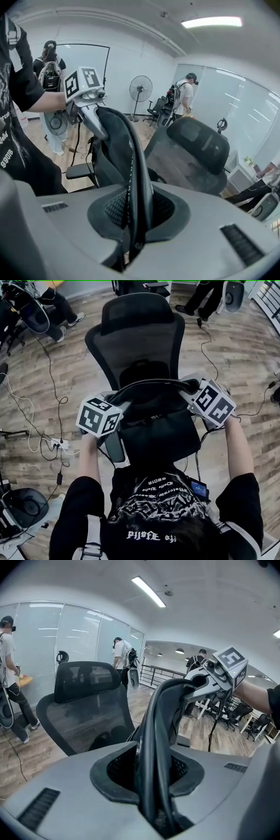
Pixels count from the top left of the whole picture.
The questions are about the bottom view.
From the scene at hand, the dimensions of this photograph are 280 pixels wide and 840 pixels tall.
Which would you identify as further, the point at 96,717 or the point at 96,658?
the point at 96,658

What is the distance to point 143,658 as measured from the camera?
407.6cm

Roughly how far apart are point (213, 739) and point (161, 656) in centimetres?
416.7

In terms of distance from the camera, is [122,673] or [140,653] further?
[140,653]

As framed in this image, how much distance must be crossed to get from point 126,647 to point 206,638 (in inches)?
110.86

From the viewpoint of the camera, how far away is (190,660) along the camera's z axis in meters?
1.536

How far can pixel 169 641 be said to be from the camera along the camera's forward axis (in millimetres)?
2770

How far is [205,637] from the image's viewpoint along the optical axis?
77.12 inches

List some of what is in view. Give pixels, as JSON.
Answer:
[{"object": "strap", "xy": [161, 719]}]

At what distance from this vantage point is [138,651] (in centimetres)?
342.4

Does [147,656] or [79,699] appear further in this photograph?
[147,656]

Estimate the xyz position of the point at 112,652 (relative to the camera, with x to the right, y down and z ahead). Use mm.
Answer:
(-946, -1621, 2558)

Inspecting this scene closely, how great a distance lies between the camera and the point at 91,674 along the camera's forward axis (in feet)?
1.305

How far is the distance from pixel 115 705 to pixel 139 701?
192.0 centimetres

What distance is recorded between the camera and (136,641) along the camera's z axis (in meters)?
3.107

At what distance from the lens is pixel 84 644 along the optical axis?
5.829 ft

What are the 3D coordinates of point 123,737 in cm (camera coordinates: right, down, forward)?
(-11.5, 25.4, 52.8)

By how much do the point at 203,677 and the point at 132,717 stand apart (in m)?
1.616
